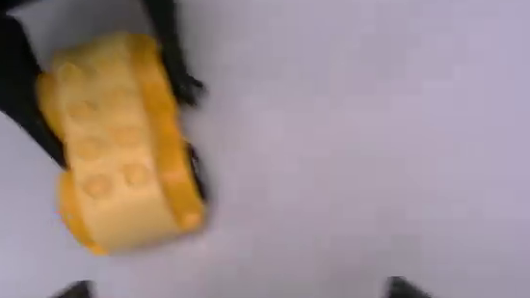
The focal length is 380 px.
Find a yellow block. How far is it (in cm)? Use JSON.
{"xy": [126, 191], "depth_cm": 14.3}
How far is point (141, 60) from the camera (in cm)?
15.9
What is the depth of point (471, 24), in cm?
18.8
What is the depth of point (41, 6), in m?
0.205
